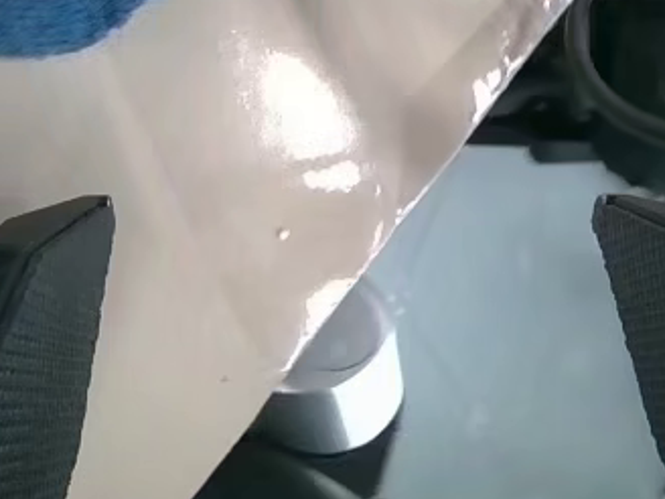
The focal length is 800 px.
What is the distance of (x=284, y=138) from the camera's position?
16.3 cm

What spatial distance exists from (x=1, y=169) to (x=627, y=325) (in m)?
0.084

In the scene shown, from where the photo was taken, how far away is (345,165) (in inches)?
7.17

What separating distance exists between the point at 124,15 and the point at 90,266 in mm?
48

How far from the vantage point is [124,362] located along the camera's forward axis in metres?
0.130

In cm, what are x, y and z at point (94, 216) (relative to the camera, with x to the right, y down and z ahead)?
(-2.9, -0.4, 9.5)

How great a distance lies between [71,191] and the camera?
0.390ft

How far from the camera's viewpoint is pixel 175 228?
5.45 inches

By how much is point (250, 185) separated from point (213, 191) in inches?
0.42

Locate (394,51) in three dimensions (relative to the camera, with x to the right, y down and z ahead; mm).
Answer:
(15, -50, 198)

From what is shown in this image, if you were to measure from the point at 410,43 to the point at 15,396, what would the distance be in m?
0.158

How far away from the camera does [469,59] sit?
232 mm

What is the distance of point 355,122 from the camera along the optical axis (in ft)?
0.606

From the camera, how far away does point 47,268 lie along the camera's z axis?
3.08 inches

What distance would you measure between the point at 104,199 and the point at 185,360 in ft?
0.163

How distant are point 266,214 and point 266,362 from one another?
0.029 metres

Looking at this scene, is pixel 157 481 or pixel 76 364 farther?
pixel 157 481

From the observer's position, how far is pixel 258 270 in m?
0.157

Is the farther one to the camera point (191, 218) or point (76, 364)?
point (191, 218)

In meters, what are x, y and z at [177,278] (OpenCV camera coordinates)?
(-0.027, 0.005, 0.139)
